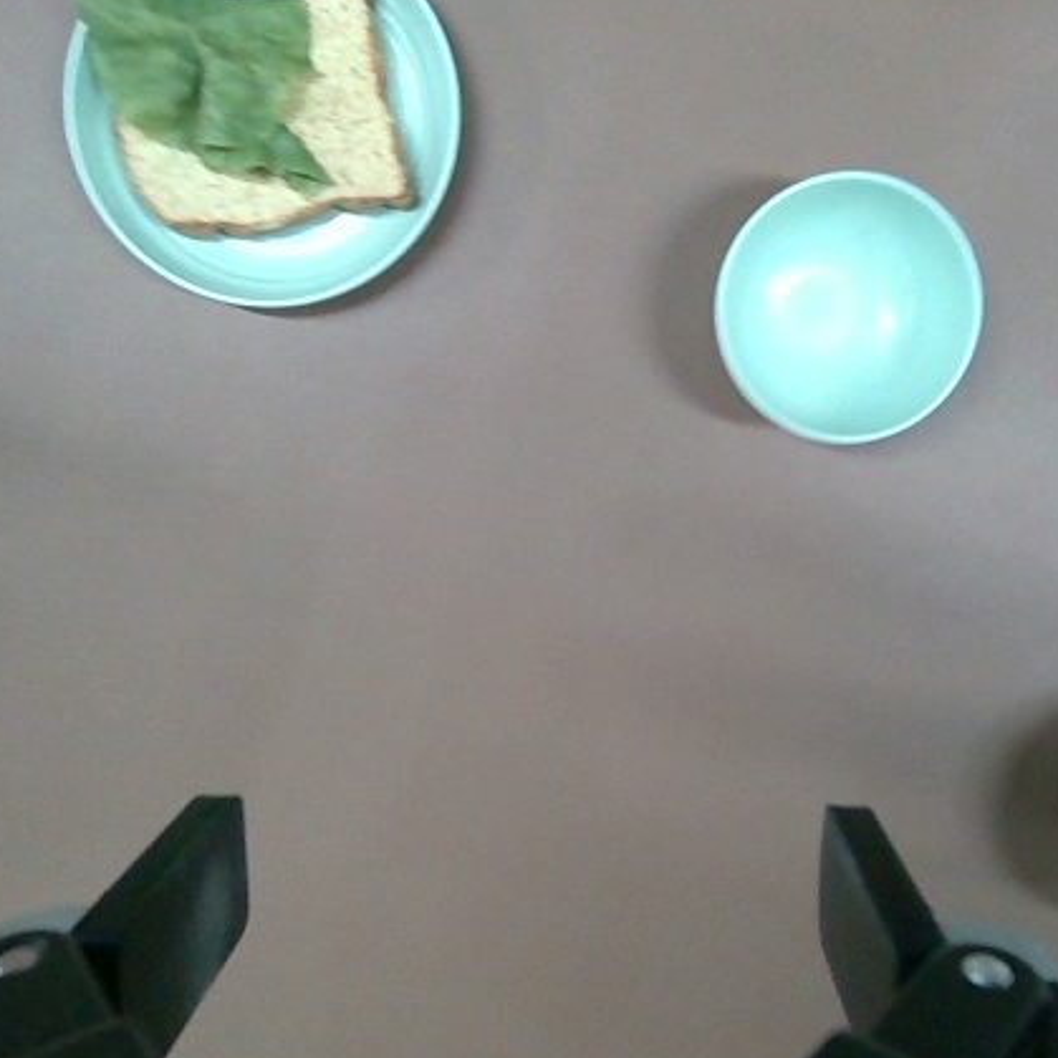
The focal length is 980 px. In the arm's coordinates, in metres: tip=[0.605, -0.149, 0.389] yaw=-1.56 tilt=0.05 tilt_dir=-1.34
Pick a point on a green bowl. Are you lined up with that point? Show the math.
Green bowl: at (849, 286)
Going straight down, the gripper lands at: (546, 546)
Error right in the image ≈ 0.171 m
Error up in the image ≈ 0.141 m
Image right, in the arm's axes = (cos(yaw), sin(yaw)) = (cos(-1.56), sin(-1.56)) = (0.011, -1.000)
Image up, in the arm's axes = (-sin(yaw), cos(yaw)) = (1.000, 0.011)
Move = error right · image right + error up · image up = 0.171 · (0.011, -1.000) + 0.141 · (1.000, 0.011) = (0.143, -0.169) m
Goal = tip + move = (0.605, -0.149) + (0.143, -0.169) = (0.748, -0.318) m
Distance to move = √(0.143² + (-0.169)²) = 0.221 m
Lined up (within 0.02 m)? 0.221 ≥ 0.02, so no
